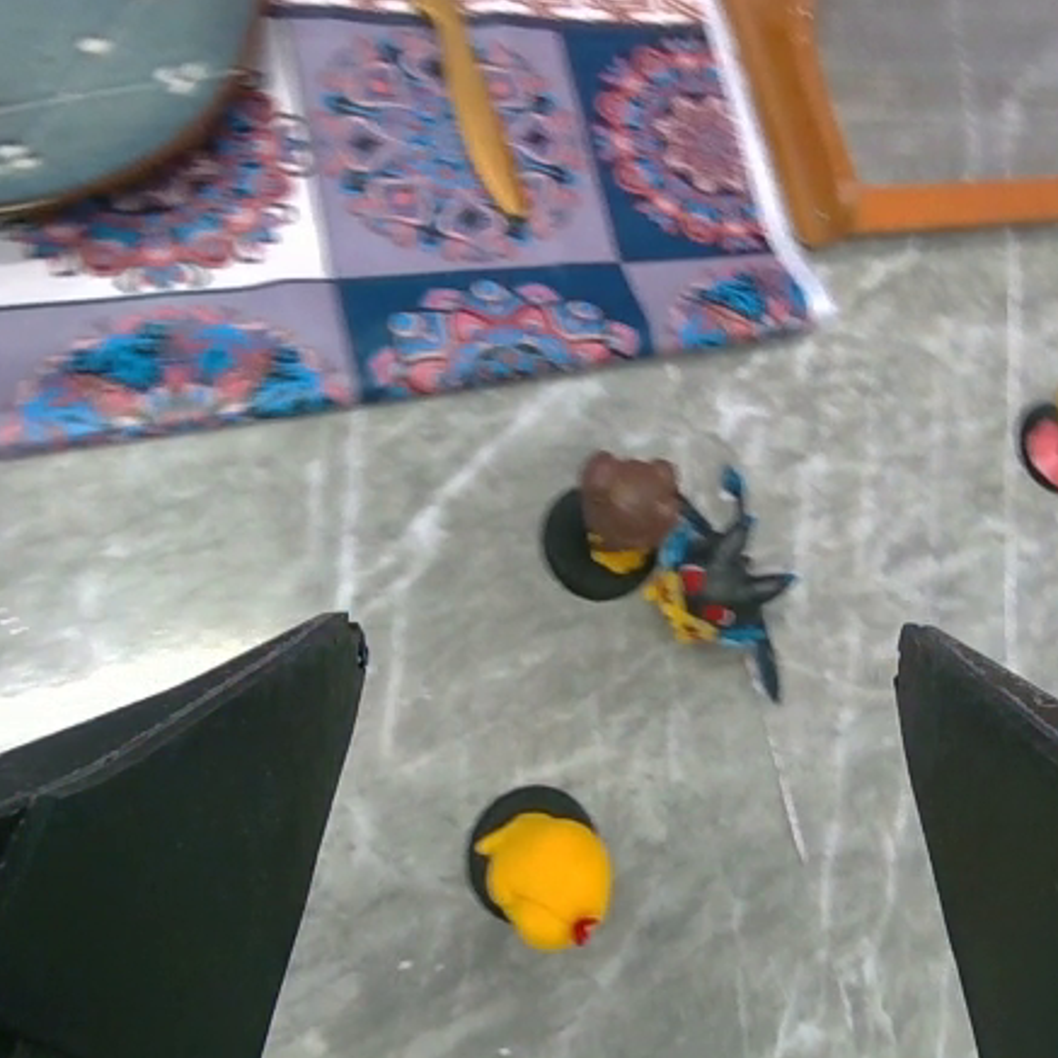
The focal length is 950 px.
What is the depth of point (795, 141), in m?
0.424
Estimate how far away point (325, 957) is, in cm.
30.5
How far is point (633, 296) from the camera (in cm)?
38.9
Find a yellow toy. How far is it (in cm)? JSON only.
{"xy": [541, 875], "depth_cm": 27.9}
